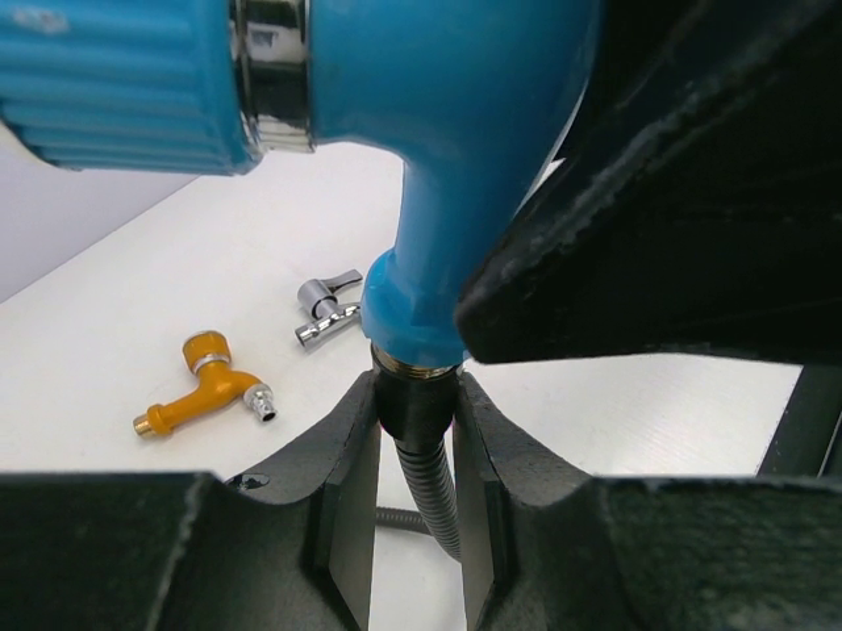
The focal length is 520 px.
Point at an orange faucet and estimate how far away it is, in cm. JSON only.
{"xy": [205, 349], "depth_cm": 45.3}
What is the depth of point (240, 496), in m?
0.04
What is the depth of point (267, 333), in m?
0.50
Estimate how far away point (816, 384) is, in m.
0.41
